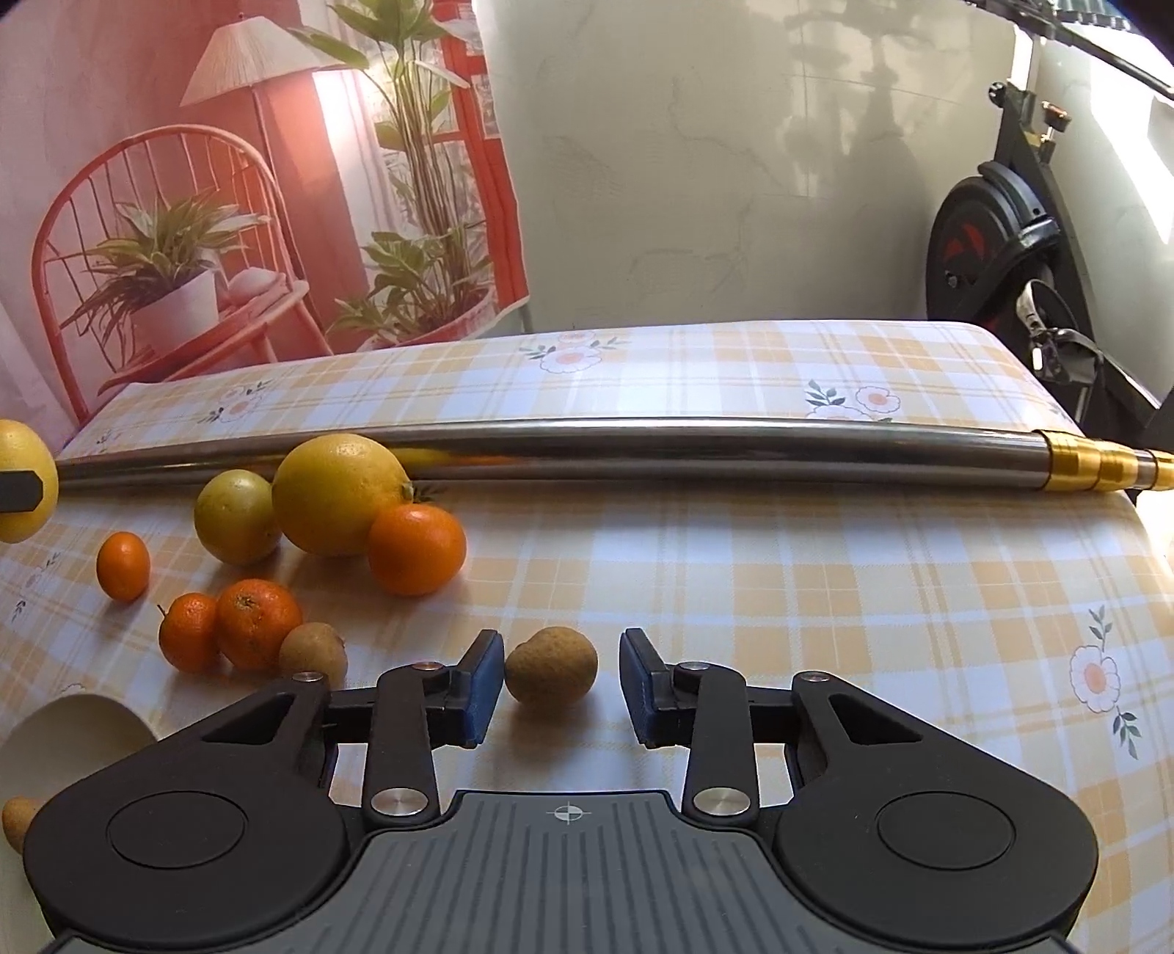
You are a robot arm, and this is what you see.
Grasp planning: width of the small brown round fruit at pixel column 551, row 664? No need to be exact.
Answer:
1 inch
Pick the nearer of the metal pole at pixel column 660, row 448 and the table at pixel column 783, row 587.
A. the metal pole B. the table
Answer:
B
